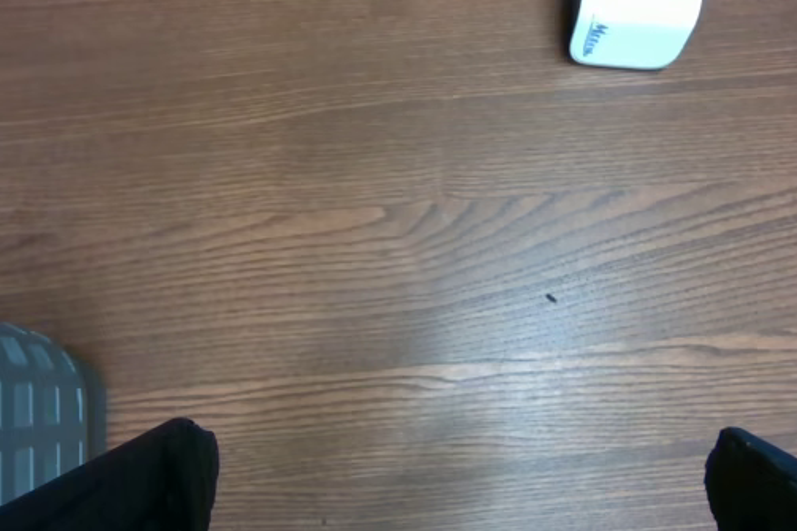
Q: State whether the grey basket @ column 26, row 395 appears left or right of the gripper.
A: left
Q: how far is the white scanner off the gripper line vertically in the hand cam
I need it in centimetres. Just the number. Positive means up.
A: +7.4
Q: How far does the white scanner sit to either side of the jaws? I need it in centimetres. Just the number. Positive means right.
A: +13.5
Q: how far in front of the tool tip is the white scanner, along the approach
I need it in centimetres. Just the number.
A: 35.5
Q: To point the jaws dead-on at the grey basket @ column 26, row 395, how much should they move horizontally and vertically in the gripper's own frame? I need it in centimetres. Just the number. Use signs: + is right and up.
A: (-22.0, -10.0)
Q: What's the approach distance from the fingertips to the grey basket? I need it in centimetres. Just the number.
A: 13.4
